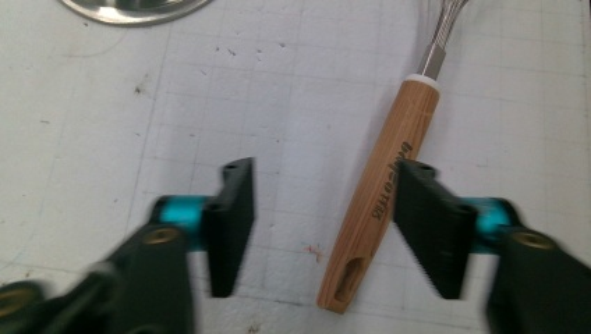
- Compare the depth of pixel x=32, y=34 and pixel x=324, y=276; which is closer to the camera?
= pixel x=324, y=276
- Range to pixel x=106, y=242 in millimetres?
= 162
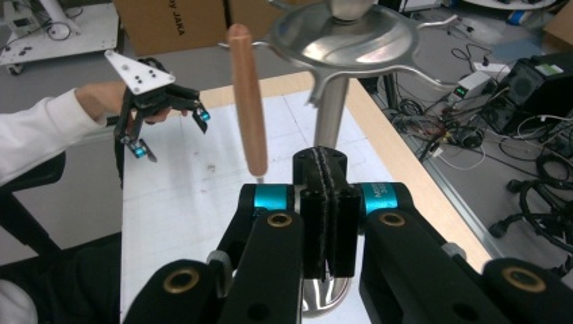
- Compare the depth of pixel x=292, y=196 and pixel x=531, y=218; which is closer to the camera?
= pixel x=292, y=196
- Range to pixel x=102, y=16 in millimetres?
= 2101
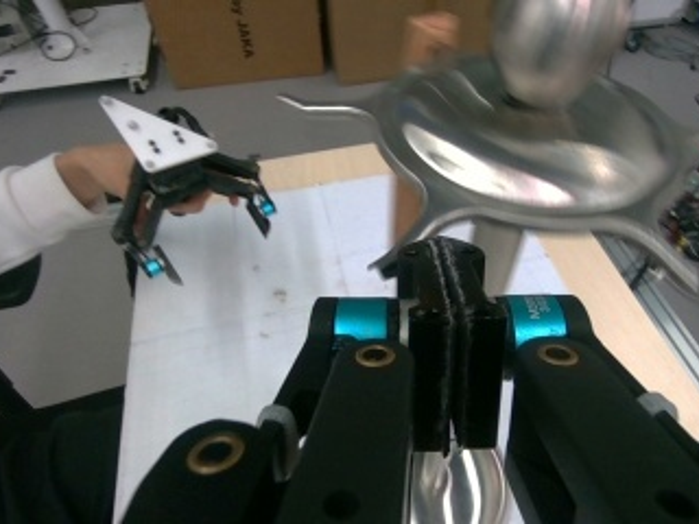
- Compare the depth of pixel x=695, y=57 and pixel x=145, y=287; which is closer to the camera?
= pixel x=145, y=287
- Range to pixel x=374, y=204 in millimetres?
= 654
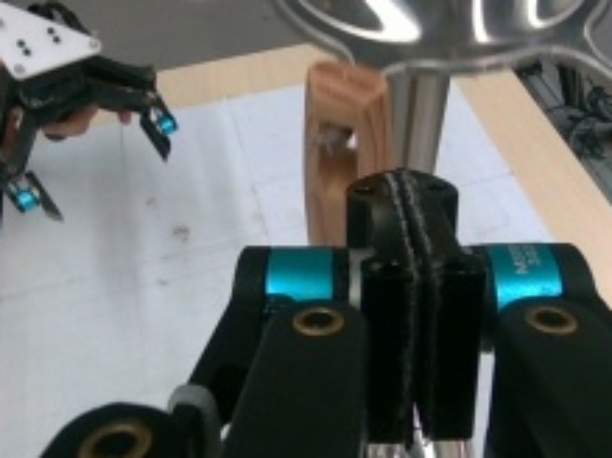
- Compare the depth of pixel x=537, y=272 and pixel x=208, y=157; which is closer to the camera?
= pixel x=537, y=272
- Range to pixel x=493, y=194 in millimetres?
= 595
